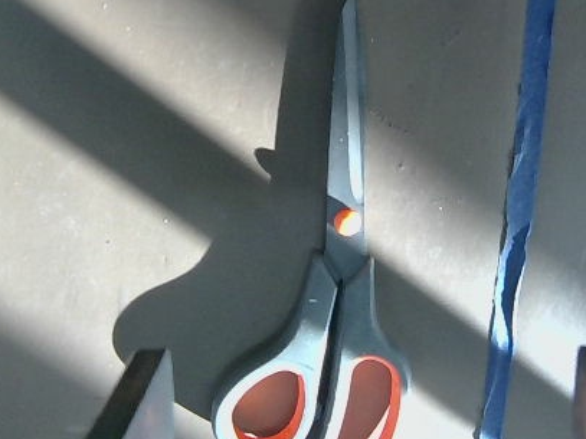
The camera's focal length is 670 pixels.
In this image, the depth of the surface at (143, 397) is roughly 12.4cm.
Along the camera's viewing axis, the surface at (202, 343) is 27.1cm out.
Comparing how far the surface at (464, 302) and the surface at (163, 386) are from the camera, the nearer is the surface at (163, 386).
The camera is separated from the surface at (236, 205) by 25.3cm.
